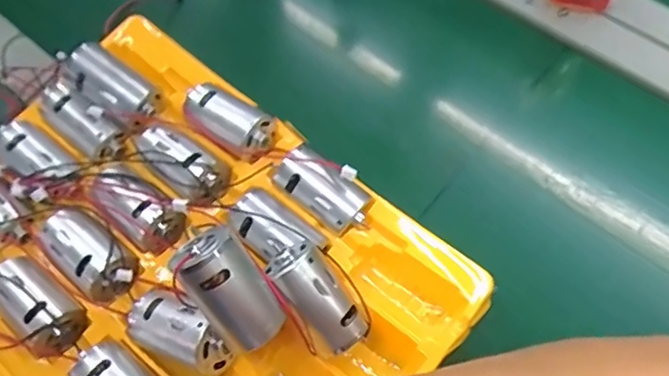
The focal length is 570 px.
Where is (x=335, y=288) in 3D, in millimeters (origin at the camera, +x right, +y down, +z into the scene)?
(1, 55, 308)

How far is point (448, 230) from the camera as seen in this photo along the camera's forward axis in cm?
45.3

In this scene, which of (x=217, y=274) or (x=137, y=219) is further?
(x=137, y=219)

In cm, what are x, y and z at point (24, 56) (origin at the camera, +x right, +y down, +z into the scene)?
(-23.8, -10.1, 43.5)

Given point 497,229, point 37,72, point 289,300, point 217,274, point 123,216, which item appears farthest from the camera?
point 497,229

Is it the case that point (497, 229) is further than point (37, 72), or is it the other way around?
point (497, 229)

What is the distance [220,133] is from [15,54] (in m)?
0.187

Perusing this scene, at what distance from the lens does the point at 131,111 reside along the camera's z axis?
37.8 cm

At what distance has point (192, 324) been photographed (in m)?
0.301

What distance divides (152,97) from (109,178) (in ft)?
0.212

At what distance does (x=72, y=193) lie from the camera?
1.203 ft

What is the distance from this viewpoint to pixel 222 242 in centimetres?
27.0

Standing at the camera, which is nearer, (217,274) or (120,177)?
(217,274)

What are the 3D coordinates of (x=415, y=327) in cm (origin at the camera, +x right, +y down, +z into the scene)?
(4.9, 8.4, 34.0)

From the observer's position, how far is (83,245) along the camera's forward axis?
13.42 inches

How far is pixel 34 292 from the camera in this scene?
333 millimetres

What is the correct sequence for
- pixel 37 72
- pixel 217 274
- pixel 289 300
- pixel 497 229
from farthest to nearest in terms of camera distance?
pixel 497 229 > pixel 37 72 > pixel 289 300 > pixel 217 274

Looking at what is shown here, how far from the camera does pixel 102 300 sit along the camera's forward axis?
0.338 meters

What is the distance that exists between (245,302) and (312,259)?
0.043 m

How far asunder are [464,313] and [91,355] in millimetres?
210

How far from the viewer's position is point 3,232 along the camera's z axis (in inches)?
13.77

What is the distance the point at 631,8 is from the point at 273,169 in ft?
1.169

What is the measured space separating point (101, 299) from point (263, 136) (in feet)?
0.464
